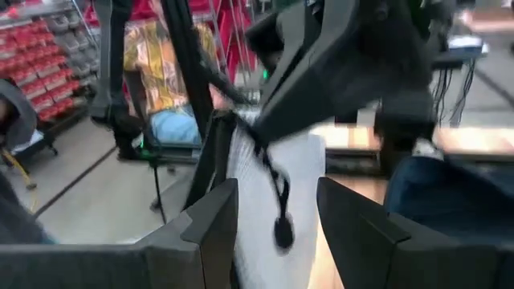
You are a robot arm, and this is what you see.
The fingertips would draw level with the small toggle at column 282, row 231 after a forward move of 1.7 centimeters.
Measured left/right from the fingertips, the small toggle at column 282, row 231 sits 0.4 centimeters to the right.
To line up on the small toggle at column 282, row 231, the camera view shows the gripper should go down.
